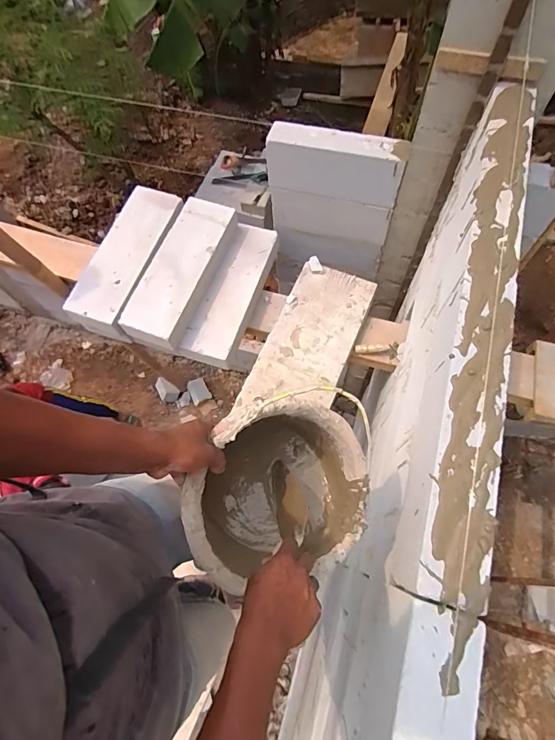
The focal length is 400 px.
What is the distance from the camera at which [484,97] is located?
1088mm

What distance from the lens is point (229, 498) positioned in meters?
0.720

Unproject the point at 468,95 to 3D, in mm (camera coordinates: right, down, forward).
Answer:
(528, -756, 1118)

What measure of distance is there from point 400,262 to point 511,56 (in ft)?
2.831

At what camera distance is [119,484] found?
607 mm

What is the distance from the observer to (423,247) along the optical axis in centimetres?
164.7

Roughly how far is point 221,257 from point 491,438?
49.60 inches

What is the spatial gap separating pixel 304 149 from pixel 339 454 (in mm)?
1236

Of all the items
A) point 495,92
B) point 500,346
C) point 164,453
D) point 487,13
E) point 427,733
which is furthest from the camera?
point 495,92

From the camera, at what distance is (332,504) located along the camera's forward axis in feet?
2.271

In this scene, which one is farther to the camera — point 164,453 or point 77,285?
point 77,285

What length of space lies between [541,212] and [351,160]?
67.5 centimetres

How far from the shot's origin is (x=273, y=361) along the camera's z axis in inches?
60.36

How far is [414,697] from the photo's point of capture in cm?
55.0

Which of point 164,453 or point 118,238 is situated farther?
point 118,238

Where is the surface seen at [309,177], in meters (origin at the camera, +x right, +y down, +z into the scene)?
(0.126, -0.751, 1.578)

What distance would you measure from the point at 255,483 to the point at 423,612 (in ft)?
1.059

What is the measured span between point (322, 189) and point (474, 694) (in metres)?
1.566

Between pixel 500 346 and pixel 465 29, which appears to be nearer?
pixel 500 346

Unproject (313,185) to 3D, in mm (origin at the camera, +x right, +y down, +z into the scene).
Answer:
(143, -730, 1598)

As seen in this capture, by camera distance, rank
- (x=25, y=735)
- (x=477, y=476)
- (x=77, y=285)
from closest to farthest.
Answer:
(x=25, y=735)
(x=477, y=476)
(x=77, y=285)

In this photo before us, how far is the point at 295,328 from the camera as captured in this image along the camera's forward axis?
5.282 ft

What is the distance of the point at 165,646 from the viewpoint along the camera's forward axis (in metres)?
0.454
